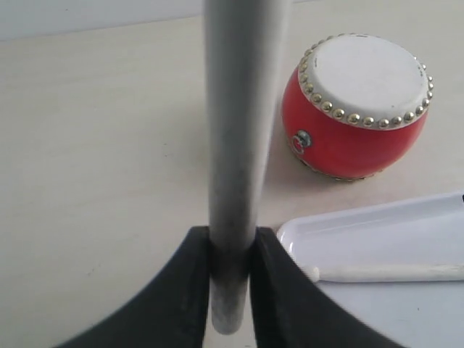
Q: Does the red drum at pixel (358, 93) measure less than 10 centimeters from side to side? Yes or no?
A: No.
